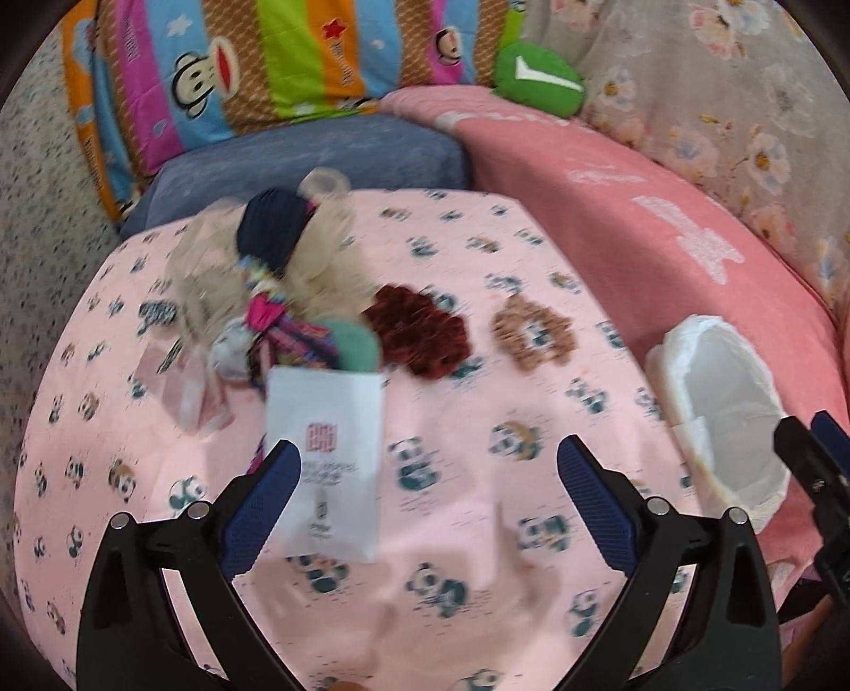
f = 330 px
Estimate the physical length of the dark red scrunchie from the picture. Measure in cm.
7.9 cm
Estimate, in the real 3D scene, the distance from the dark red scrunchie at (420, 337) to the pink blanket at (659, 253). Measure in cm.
38.3 cm
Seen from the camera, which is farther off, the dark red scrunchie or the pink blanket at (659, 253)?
The pink blanket
